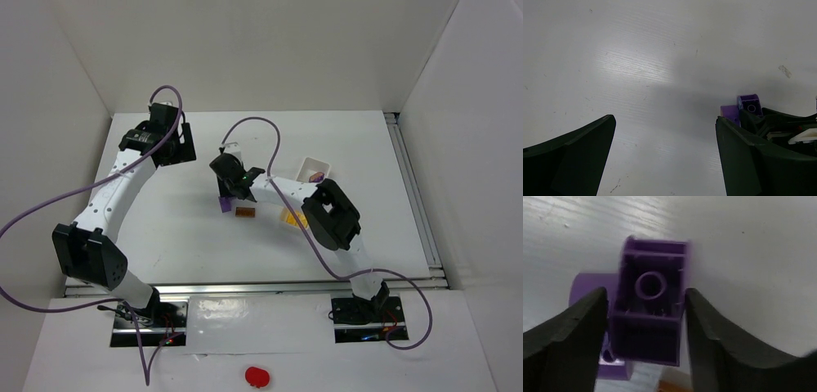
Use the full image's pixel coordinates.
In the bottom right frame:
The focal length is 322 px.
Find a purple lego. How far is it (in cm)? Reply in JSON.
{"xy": [651, 301], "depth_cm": 14.4}
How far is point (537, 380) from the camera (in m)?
0.062
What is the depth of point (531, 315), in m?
0.192
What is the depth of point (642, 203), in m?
0.181
